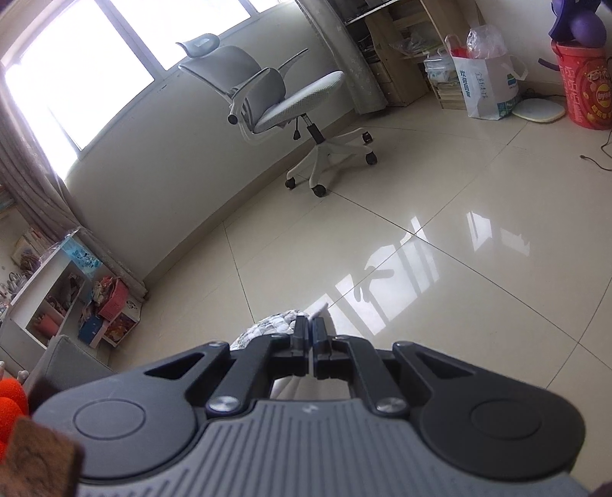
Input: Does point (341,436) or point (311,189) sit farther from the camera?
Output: point (311,189)
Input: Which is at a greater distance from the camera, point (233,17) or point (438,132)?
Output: point (233,17)
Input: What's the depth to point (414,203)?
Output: approx. 94.2 centimetres
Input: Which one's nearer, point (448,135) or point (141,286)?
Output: point (448,135)
